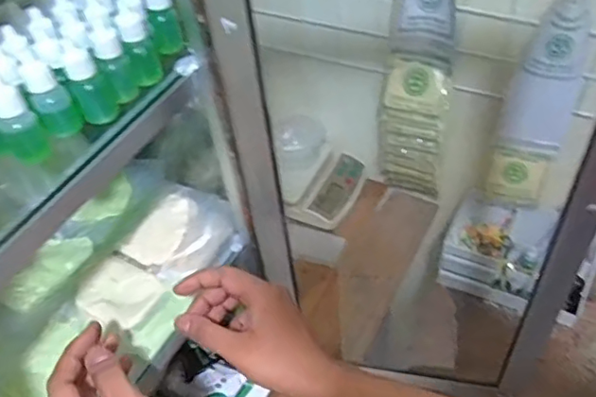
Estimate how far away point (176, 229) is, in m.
0.562
